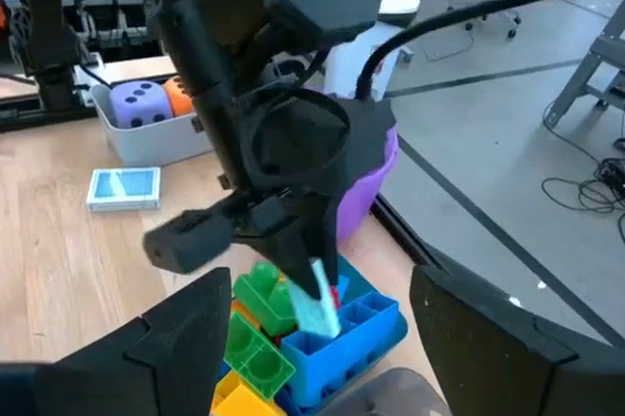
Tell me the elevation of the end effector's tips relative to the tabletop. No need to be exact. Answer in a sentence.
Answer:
The fingertips are 31 cm off the tabletop.
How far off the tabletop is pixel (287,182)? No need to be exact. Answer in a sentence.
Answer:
Relative to the tabletop, the height of pixel (287,182) is 25 cm.
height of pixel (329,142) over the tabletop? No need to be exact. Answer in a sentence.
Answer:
Measured up from the tabletop, pixel (329,142) is at 28 cm.
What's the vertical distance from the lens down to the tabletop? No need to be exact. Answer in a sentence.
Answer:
The lens's height over the tabletop is 40 cm.
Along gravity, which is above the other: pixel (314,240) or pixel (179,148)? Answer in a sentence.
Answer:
Of pixel (314,240) and pixel (179,148), pixel (314,240) is higher.
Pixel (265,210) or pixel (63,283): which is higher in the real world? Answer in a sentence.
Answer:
Of pixel (265,210) and pixel (63,283), pixel (265,210) is higher.
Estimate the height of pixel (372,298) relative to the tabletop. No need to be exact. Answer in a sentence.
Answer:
Relative to the tabletop, the height of pixel (372,298) is 6 cm.
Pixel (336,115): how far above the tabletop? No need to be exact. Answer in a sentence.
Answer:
Pixel (336,115) is 29 cm above the tabletop.
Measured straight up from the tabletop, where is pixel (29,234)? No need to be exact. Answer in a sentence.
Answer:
Pixel (29,234) is 0 cm above the tabletop.
